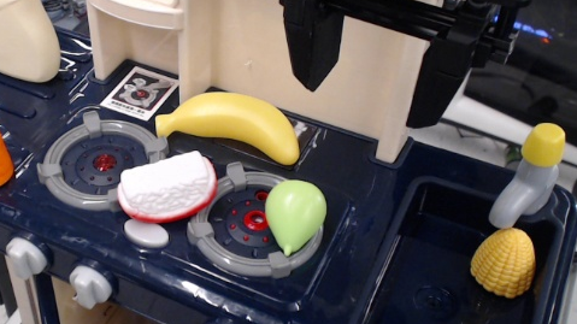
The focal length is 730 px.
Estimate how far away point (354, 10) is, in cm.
29.6
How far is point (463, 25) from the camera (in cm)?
26.9
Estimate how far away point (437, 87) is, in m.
0.286
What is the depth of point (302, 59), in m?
0.317
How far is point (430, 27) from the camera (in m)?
0.281
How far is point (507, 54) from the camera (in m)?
0.270
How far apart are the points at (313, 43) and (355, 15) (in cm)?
2.2
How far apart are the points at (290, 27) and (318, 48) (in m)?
0.018
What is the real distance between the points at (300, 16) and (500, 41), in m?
0.078
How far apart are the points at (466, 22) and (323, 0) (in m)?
0.058
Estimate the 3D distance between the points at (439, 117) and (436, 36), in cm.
3.4
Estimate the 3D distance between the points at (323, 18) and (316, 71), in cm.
2.7
